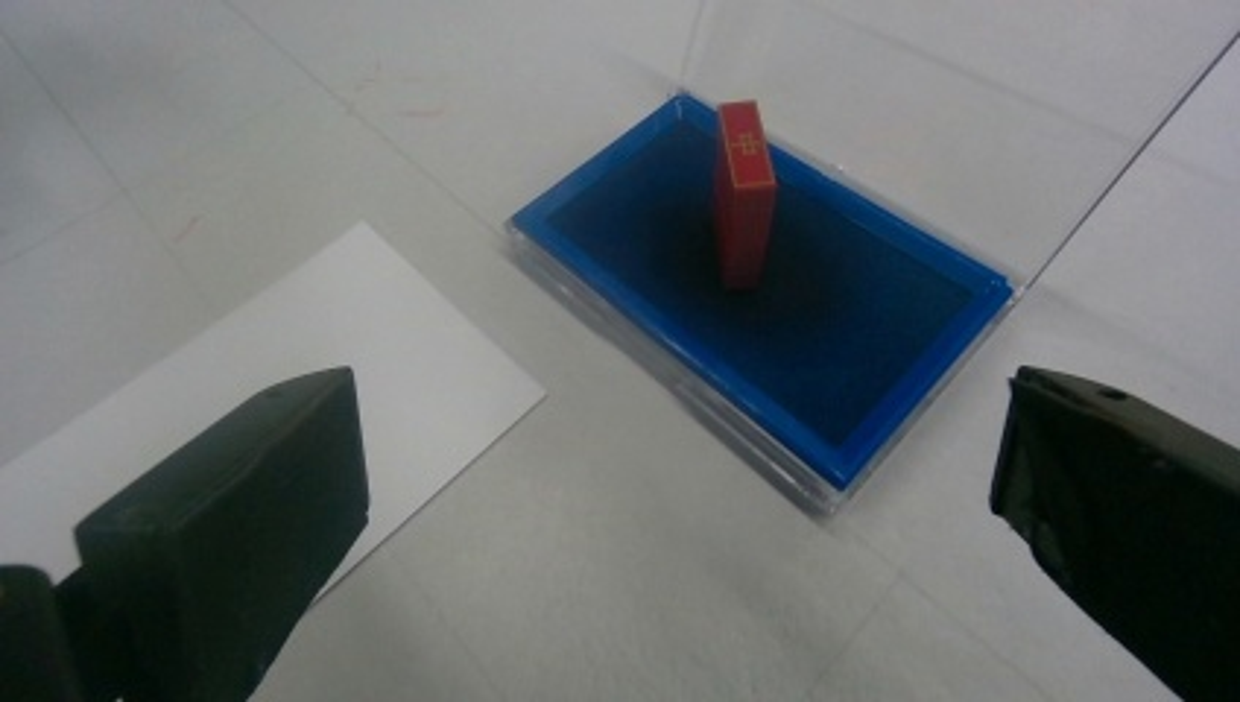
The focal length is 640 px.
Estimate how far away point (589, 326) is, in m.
0.207
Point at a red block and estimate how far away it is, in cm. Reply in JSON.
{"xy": [741, 168], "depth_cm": 15.7}
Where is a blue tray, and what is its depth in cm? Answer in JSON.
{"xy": [823, 349], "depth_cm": 17.8}
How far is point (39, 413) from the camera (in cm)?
21.0
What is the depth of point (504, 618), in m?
0.164
